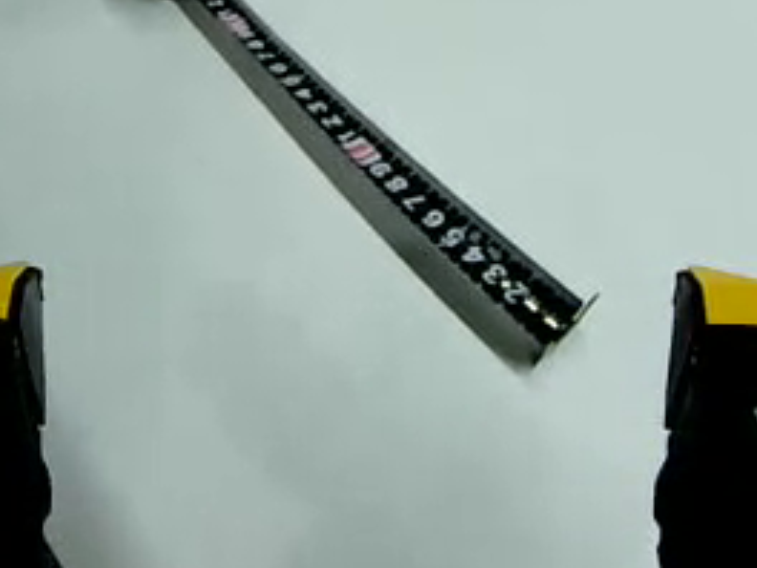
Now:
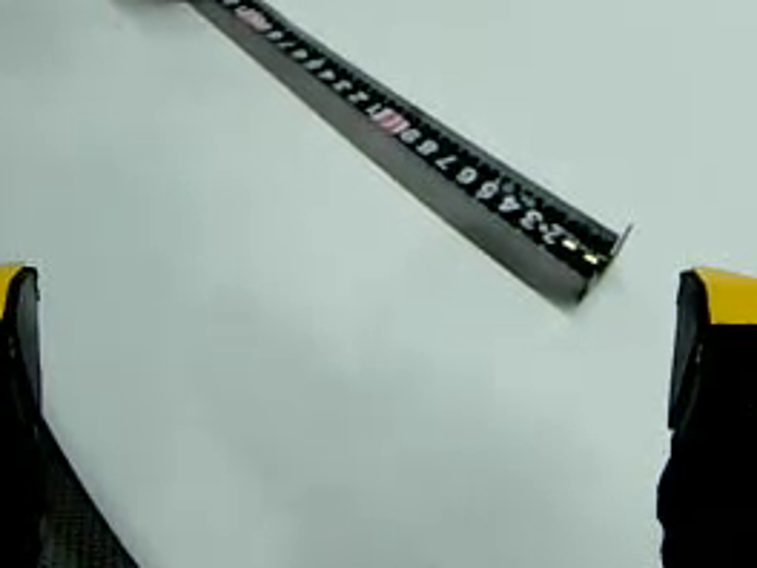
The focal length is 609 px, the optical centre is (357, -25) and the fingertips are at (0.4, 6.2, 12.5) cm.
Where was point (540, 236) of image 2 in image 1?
[501, 294]
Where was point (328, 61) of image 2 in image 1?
[306, 78]
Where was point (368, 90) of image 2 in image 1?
[343, 114]
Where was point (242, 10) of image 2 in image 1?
[225, 13]
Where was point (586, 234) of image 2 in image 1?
[550, 296]
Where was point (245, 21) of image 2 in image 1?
[227, 26]
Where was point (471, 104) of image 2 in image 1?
[442, 134]
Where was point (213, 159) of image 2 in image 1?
[181, 169]
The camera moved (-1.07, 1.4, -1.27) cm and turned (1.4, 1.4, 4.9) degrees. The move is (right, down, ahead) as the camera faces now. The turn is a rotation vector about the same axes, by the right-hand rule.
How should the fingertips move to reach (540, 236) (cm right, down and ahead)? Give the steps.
Match in image 1: (501, 294)
Lens distortion: too large to triangulate
Depth by eye ≈ 18.6 cm
Right of the camera ≈ 6.2 cm
Down from the camera ≈ 8.8 cm
Offset = (right, down, depth) − fingertips = (6.2, 8.8, 18.6) − (0.4, 6.2, 12.5) = (5.8, 2.6, 6.1) cm
Is that point where the fingertips would close? no
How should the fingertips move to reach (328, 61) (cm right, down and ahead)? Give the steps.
Match in image 1: (306, 78)
Lens distortion: small
Corrected for the turn = (306, 78) rotated by (-1.4, -1.4, -4.9) degrees = (300, 98)
Parallax in y = 98 − 61 = 37 px
Pixels from centre = 98 − (-25) = 123 px
Depth = (focal length × move down − pixels from centre × move ahead) / parallax = (609 × 1.4 − 123 × (-1.27)) / 37 = (852.6 − (-156.21)) / 37 = 1008.81 / 37 = 27.3 cm
Right of the camera = (x − centre x) × depth / focal length = (328 − 357) × 27.3 / 609 = -1.3 cm
Down from the camera = (y − centre y) × depth / focal length = (61 − (-25)) × 27.3 / 609 = 3.9 cm
Offset = (right, down, depth) − fingertips = (-1.3, 3.9, 27.3) − (0.4, 6.2, 12.5) = (-1.7, -2.3, 14.8) cm
Is that point where the fingertips would close? no
